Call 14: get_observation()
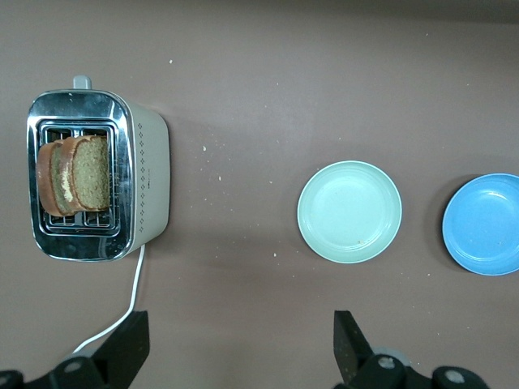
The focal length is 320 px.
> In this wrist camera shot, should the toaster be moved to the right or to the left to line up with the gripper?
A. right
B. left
A. right
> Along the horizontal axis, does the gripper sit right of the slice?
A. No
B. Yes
B. Yes
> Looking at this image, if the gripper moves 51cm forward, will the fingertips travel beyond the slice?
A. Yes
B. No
A. Yes
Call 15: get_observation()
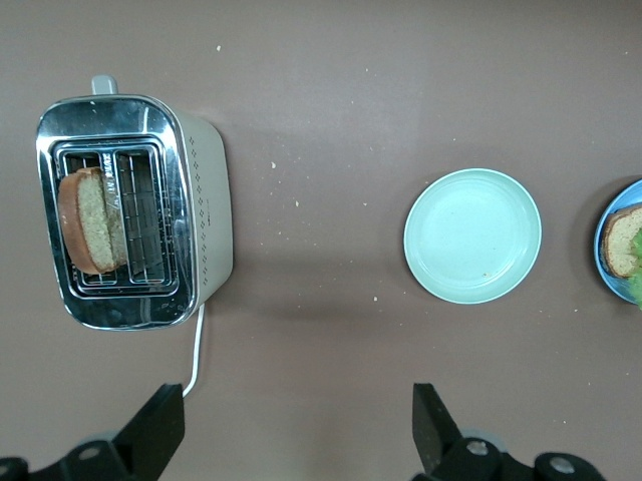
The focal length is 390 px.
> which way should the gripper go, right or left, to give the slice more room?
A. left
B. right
B. right
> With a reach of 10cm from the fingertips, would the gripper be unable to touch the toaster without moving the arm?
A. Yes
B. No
A. Yes
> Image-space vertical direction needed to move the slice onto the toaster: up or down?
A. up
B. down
A. up
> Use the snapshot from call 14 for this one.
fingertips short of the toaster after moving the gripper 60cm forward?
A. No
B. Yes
A. No
